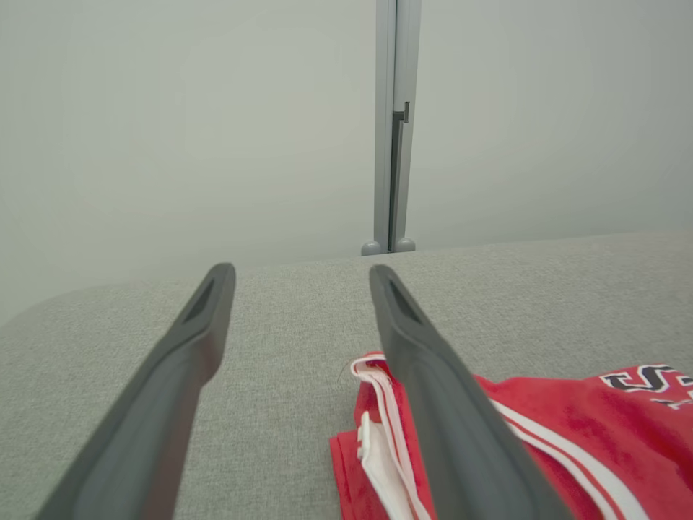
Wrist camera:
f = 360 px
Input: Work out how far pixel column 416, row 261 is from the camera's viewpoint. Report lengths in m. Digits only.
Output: 0.411
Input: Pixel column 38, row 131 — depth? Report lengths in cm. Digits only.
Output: 54.2
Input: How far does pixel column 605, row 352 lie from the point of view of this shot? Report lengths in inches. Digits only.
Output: 10.7
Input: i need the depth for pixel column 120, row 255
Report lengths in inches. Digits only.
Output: 26.7
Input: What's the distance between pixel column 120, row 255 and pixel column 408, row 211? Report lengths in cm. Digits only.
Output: 58.8
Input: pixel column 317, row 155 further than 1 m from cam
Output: No
